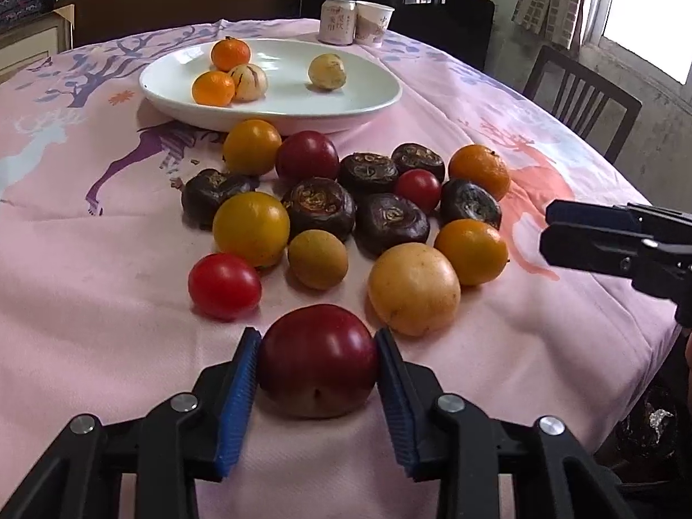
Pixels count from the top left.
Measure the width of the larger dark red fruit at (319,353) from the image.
1.5 inches.
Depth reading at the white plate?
8.6 inches.
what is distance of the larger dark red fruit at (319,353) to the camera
3.9 inches.
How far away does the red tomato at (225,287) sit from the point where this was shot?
5.2 inches.
